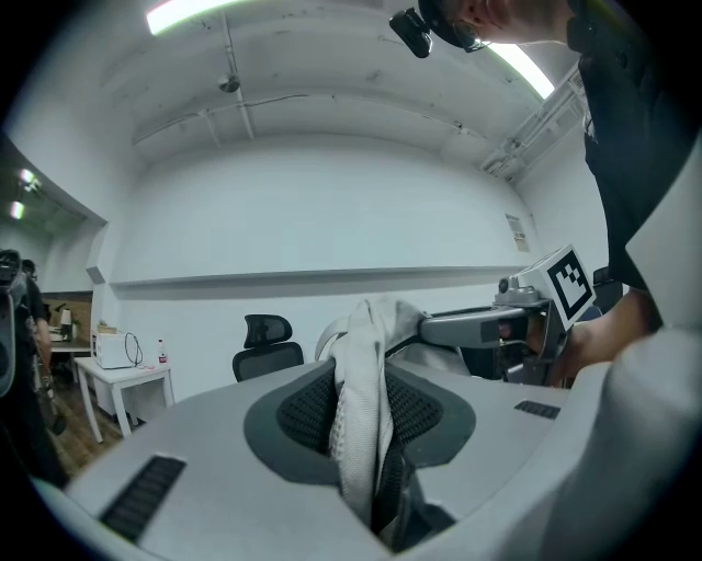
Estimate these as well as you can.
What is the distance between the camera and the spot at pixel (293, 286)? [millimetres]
1254 millimetres.
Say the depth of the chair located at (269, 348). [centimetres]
85.3 centimetres.
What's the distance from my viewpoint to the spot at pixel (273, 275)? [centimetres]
118.2 centimetres.
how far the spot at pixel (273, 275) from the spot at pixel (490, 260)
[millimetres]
2170 millimetres.
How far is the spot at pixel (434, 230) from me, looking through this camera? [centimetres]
145.8 centimetres.
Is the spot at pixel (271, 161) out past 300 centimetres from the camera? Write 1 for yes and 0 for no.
0
